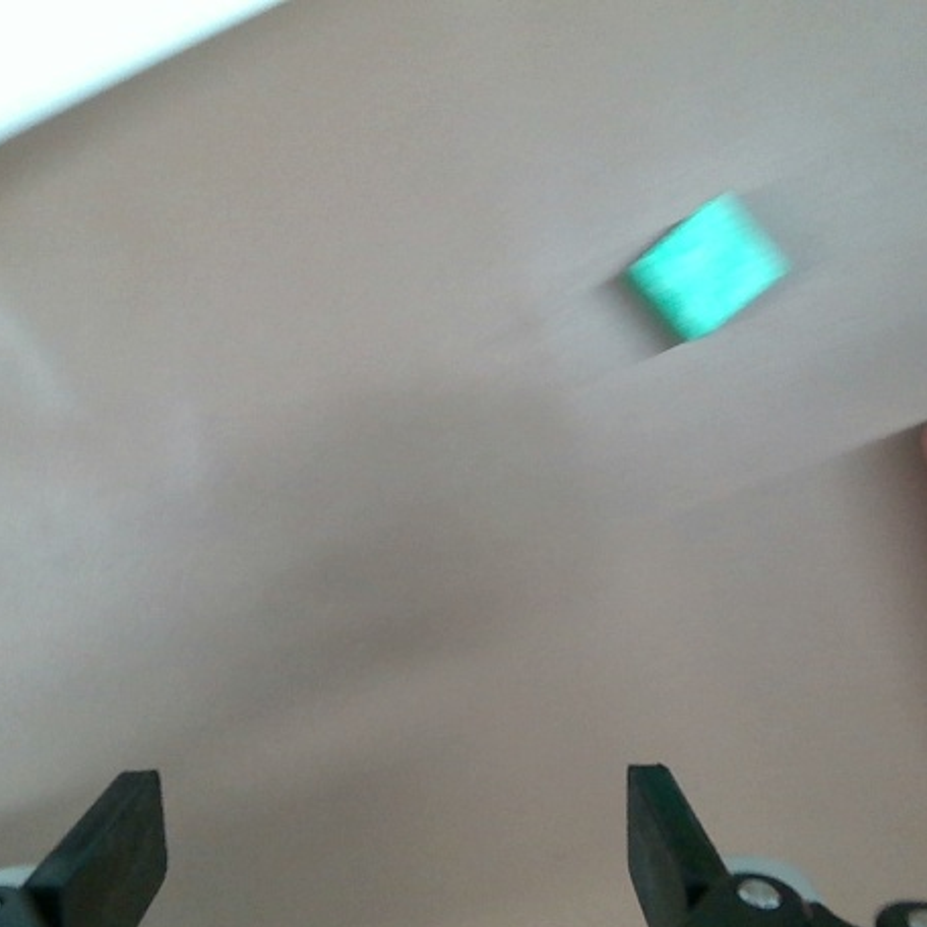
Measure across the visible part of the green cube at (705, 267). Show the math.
Actual span: about 5.1 cm
Edges: (674, 228), (740, 310)
Span in pixels = sqrt((740 - 674)^2 + (310 - 228)^2) = 105 px
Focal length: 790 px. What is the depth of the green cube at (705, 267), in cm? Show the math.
Depth = focal length * actual span / span in pixels = 790 * 5.1 / 105 = 38.4 cm
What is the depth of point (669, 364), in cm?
43.0
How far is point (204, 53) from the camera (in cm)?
42.9
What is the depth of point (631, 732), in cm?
46.4
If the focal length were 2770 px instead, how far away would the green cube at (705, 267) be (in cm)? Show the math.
Depth = focal length * actual span / span in pixels = 2770 * 5.1 / 105 = 134.5 cm
